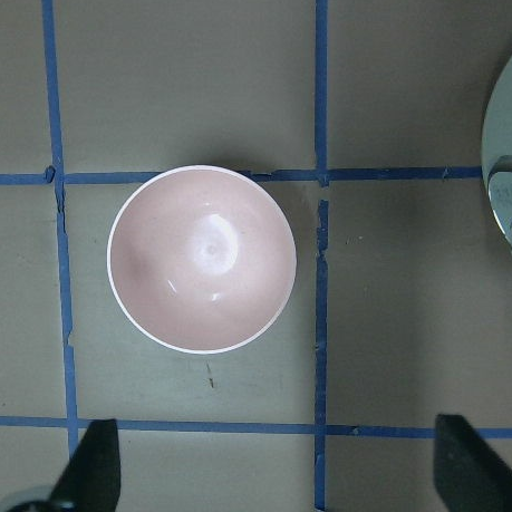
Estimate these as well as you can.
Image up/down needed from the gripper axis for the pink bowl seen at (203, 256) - Up.
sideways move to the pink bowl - 4 centimetres left.
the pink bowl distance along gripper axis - 31 centimetres.
